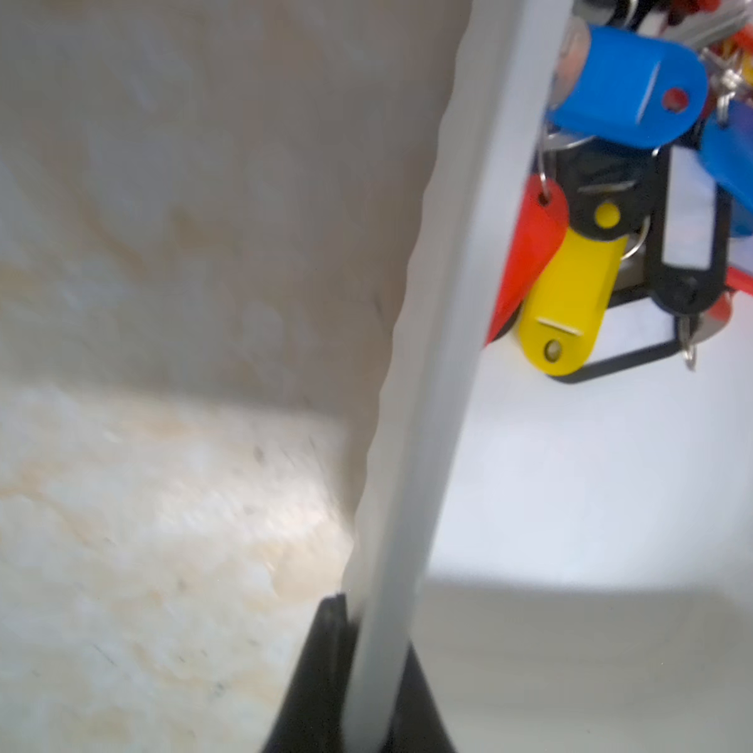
line length the red-tagged key @ (540,231) to the blue tag @ (636,100) (m) ... 0.033
the blue tag @ (636,100) major axis length (m) ... 0.029
